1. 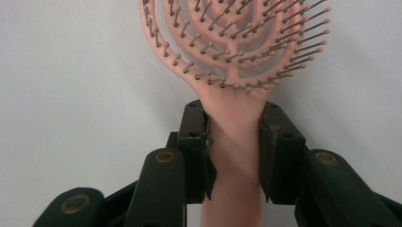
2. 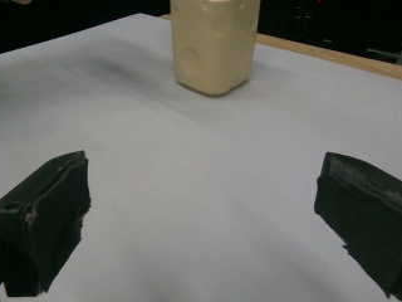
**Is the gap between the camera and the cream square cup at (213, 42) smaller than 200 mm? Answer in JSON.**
{"estimate": false}

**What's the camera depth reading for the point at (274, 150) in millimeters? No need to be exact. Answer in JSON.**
{"estimate_mm": 266}

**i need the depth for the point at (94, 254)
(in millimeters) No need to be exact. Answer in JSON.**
{"estimate_mm": 181}

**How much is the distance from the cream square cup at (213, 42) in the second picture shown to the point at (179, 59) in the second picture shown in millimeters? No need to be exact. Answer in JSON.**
{"estimate_mm": 60}

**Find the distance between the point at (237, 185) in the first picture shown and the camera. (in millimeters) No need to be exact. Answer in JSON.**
{"estimate_mm": 80}

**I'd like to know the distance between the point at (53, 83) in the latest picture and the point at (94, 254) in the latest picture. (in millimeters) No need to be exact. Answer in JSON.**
{"estimate_mm": 290}

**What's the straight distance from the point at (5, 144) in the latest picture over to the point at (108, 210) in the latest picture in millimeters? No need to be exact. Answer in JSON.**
{"estimate_mm": 157}

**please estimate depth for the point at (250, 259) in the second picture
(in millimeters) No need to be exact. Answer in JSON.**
{"estimate_mm": 183}

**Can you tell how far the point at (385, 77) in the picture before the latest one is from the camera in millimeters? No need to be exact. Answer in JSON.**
{"estimate_mm": 130}

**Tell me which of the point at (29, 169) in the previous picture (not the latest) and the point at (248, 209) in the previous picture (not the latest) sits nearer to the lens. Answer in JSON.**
{"estimate": "point at (248, 209) in the previous picture (not the latest)"}

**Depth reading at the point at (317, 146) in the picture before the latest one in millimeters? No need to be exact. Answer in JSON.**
{"estimate_mm": 128}

